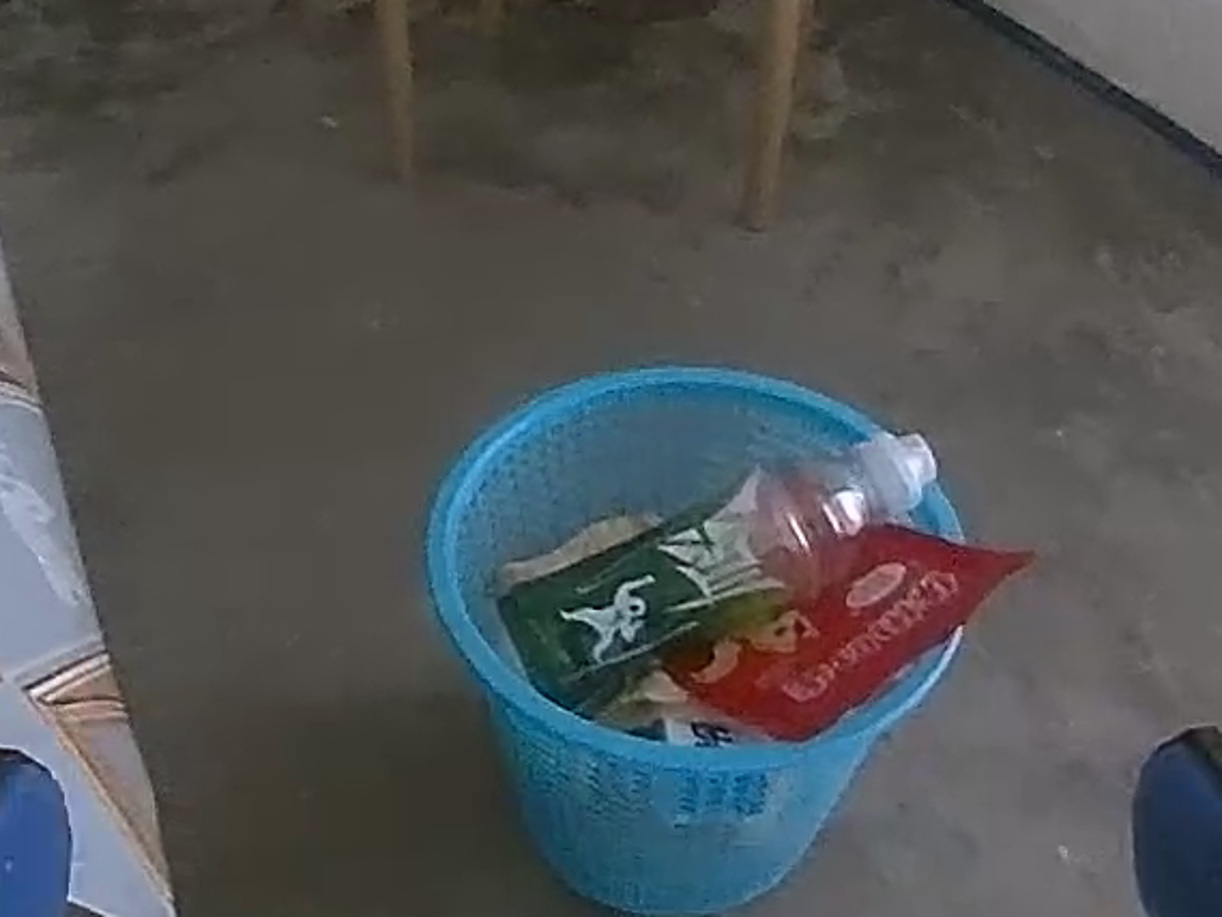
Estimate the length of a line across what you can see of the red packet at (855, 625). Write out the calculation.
Physical size ≈ 13.8 cm
Endpoints: (717, 713), (978, 547)
Size in pixels = √((978 - 717)² + (713 - 547)²) = 309 px
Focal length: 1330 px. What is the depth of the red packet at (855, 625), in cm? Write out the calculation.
Depth = focal length · physical size / size in pixels = 1330 · 13.8 / 309 = 59.4 cm
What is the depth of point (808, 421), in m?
0.677
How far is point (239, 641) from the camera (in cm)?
81.6
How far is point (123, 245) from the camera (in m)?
1.157
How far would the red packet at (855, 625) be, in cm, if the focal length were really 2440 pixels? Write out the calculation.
Depth = focal length · physical size / size in pixels = 2440 · 13.8 / 309 = 109.0 cm
